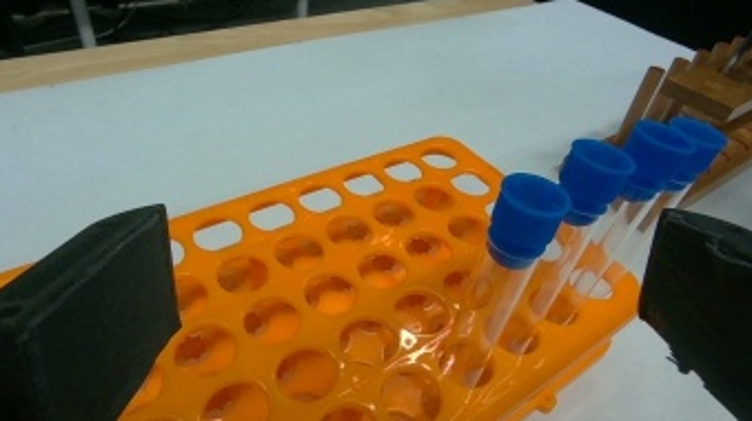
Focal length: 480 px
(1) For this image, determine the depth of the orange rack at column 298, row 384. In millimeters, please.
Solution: Depth: 147 millimeters.
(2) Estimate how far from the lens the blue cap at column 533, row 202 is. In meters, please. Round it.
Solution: Somewhere near 0.11 meters.
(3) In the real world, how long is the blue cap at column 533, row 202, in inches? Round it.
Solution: Roughly 1 inch at its longest.
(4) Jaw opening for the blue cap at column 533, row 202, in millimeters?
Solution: 14 millimeters wide.
